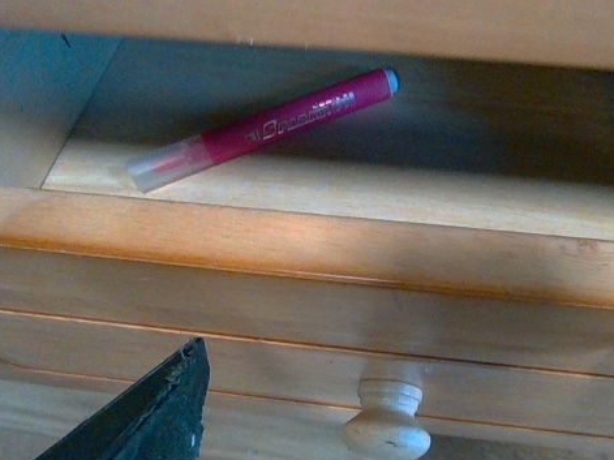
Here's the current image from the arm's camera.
Q1. Gripper aimed at the pink marker, within 4 cm?
A1. no

Q2. Sighting down the gripper, is the round knob within 2 cm of that line?
A2. no

Q3. Along the approach direction, how far must the gripper still advance to reach the pink marker? [centimetres]
A3. 14.8 cm

Q4. How far does the TCP still need to travel forward to reach the level of the round knob? [centimetres]
A4. 1.2 cm

Q5. Find: distance between gripper tips and the drawer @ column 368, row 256. [centimetres]
A5. 2.3 cm

